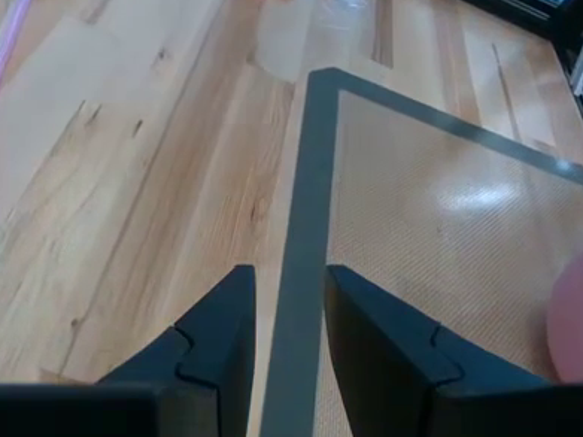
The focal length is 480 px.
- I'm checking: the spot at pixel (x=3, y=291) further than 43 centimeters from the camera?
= No.
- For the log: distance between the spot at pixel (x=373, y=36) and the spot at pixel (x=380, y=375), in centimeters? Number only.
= 45.9
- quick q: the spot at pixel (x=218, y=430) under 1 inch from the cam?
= No.
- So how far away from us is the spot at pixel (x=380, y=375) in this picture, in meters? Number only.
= 0.075
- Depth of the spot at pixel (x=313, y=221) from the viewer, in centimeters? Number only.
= 31.3
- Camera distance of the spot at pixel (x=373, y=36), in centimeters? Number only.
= 48.1
